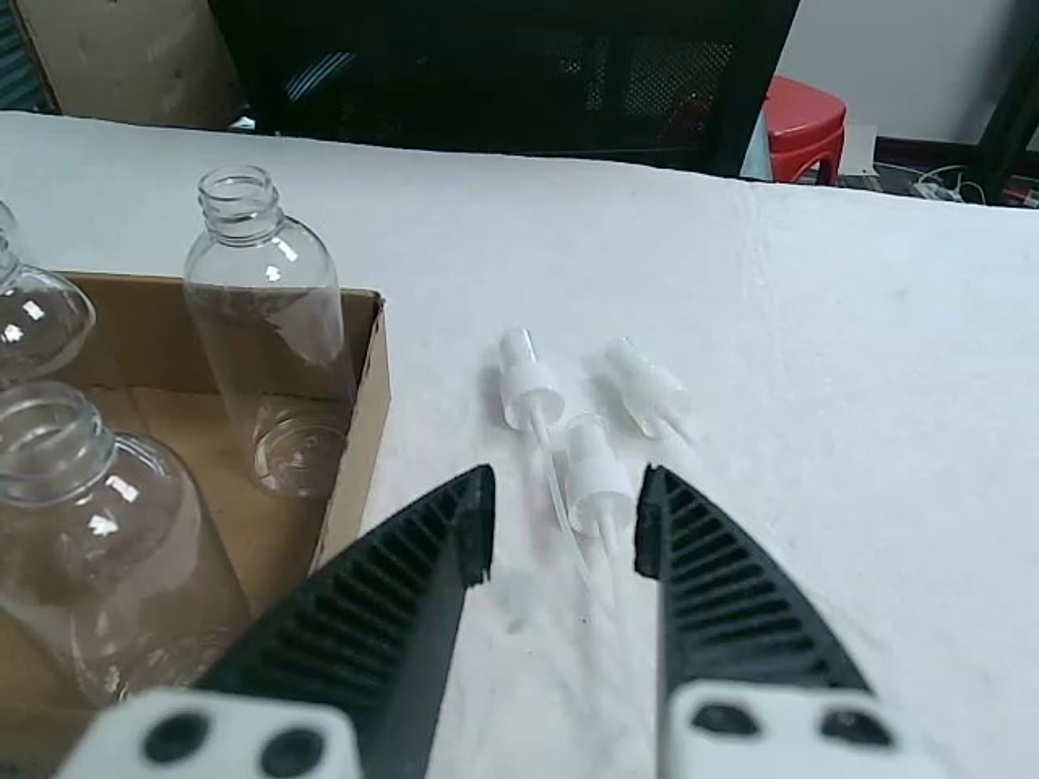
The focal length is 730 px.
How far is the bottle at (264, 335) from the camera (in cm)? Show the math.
Physical span: about 4.1 cm
Edge pixels: (208, 356), (340, 307)
Span in pixels = sqrt((340 - 208)^2 + (356 - 307)^2) = 141 px
Depth = focal length * physical span / span in pixels = 730 * 4.1 / 141 = 21.2 cm
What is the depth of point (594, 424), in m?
0.283
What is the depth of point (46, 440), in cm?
13.4
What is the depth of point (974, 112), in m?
1.913
